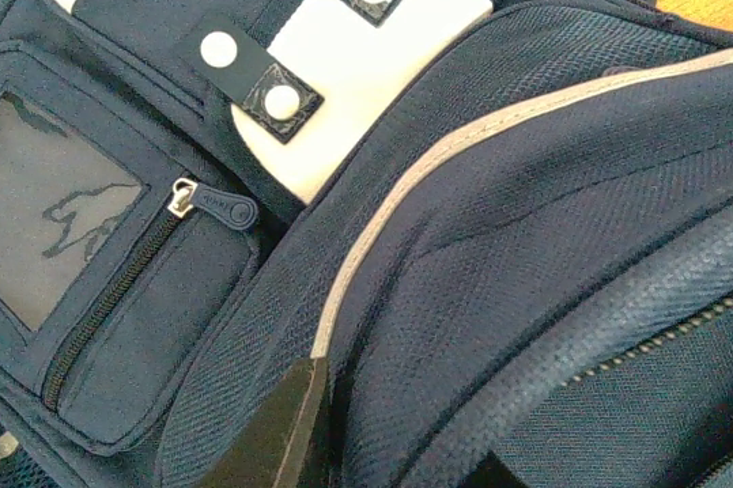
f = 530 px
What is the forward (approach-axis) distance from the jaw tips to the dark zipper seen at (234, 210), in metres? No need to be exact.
0.12
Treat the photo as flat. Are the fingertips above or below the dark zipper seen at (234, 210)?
below
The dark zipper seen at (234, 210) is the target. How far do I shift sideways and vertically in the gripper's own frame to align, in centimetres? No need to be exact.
left: 5 / down: 2
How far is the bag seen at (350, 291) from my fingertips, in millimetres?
19
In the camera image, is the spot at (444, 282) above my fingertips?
yes
